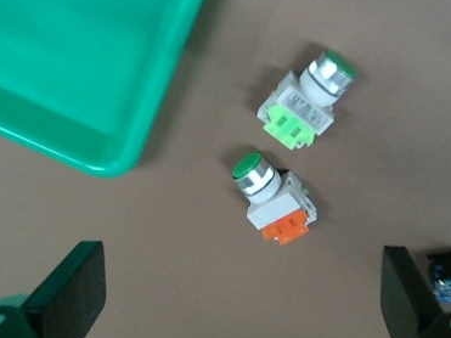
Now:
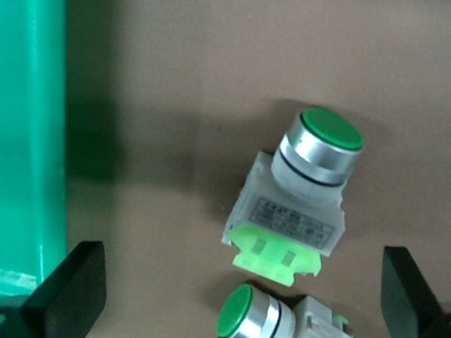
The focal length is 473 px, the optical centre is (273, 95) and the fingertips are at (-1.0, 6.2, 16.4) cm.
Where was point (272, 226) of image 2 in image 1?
[293, 110]
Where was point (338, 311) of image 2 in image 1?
[305, 186]
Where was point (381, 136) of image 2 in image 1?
[363, 78]
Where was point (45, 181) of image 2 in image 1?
[172, 47]
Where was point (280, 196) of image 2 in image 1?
[302, 94]
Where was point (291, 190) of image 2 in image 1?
[309, 91]
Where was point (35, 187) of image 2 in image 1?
[164, 49]
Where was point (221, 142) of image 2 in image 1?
[270, 58]
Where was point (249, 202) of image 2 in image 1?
[285, 93]
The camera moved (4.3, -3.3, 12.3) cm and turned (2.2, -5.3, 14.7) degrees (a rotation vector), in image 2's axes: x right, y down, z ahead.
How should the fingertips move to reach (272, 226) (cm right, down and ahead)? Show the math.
In image 1: (293, 110)
Lens distortion: small
With the camera's turn undone = (293, 110) rotated by (-2.2, 5.3, -14.7) degrees = (342, 117)
Disparity in y = 117 − 226 = -109 px
Pixels from centre = 117 − 95 = 22 px
Depth = (focal length × move down − pixels from centre × move ahead) / disparity = (473 × (-3.3) − 22 × 12.3) / (-109) = (-1560.9 − 270.6) / (-109) = -1831.5 / (-109) = 16.8 cm
Right of the camera = (x − centre x) × depth / focal length = (272 − 273) × 16.8 / 473 = 0.0 cm
Down from the camera = (y − centre y) × depth / focal length = (226 − 95) × 16.8 / 473 = 4.7 cm
Offset = (right, down, depth) − fingertips = (0.0, 4.7, 16.8) − (-1.0, 6.2, 16.4) = (1.0, -1.5, 0.4) cm
Would the fingertips close on that exact spot? maybe
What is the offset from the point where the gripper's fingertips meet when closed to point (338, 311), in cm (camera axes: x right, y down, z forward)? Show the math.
In image 1: (305, 186)
Lens distortion: small
With the camera's turn undone = (305, 186) rotated by (-2.2, 5.3, -14.7) degrees = (374, 189)
Disparity in y = 189 − 311 = -122 px
Pixels from centre = 189 − 95 = 94 px
Depth = (focal length × move down − pixels from centre × move ahead) / disparity = (473 × (-3.3) − 94 × 12.3) / (-122) = (-1560.9 − 1156.2) / (-122) = -2717.1 / (-122) = 22.3 cm
Right of the camera = (x − centre x) × depth / focal length = (338 − 273) × 22.3 / 473 = 3.1 cm
Down from the camera = (y − centre y) × depth / focal length = (311 − 95) × 22.3 / 473 = 10.2 cm
Offset = (right, down, depth) − fingertips = (3.1, 10.2, 22.3) − (-1.0, 6.2, 16.4) = (4.1, 4.0, 5.9) cm
Would the fingertips close on that exact spot? no
